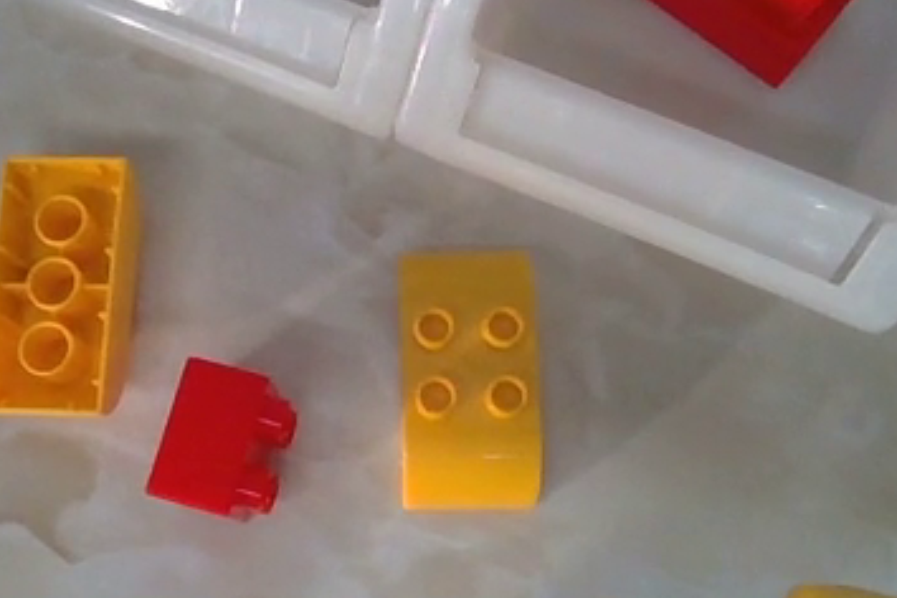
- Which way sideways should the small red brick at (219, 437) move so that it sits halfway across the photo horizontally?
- right
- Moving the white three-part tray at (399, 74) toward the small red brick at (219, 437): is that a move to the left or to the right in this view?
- left
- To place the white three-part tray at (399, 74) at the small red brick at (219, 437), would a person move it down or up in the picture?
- down
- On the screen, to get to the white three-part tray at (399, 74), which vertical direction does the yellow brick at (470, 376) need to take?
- up
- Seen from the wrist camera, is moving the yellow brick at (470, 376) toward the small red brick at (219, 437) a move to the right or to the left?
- left
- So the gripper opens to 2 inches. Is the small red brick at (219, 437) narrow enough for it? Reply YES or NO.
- YES
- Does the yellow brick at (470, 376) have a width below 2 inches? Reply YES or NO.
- YES
